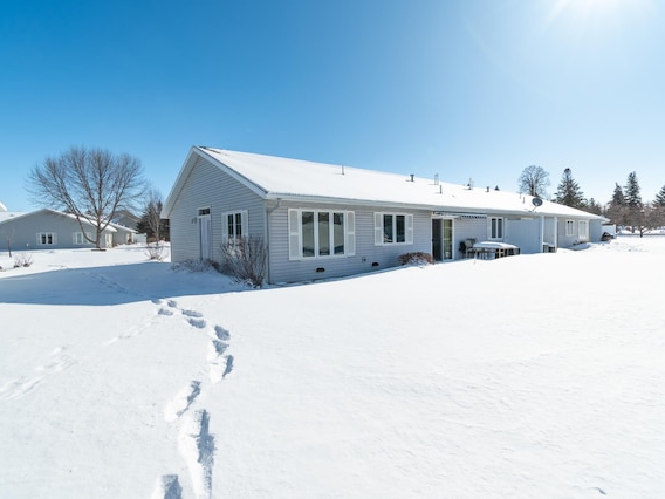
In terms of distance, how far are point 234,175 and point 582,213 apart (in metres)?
27.7

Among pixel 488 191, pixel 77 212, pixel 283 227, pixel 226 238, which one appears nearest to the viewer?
pixel 283 227

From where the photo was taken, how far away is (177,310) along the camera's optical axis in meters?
6.59

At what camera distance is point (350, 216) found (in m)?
11.4

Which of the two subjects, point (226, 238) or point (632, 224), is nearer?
point (226, 238)

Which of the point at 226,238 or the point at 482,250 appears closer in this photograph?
the point at 226,238

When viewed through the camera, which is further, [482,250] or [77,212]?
[77,212]

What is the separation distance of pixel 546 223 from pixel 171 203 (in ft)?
75.6

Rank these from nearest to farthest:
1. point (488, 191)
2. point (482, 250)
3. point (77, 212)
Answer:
point (482, 250) < point (488, 191) < point (77, 212)

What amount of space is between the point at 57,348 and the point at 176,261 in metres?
12.0

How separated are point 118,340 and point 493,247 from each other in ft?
51.6

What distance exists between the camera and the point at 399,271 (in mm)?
11079

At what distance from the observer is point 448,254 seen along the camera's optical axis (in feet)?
51.6

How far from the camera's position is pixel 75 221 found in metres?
36.6

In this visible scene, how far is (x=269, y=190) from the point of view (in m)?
9.16

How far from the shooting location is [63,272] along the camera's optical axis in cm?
1333

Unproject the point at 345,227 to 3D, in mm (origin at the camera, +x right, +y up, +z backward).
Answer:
(507, 778, -11356)

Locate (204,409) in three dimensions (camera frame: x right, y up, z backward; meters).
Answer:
(-1.12, -1.41, -2.84)

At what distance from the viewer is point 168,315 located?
6245 millimetres

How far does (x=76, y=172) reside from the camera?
33379 millimetres

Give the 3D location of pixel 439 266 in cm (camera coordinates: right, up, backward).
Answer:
(422, -66, -1229)

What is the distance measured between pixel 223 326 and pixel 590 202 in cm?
7655

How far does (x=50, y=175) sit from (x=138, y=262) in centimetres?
2593
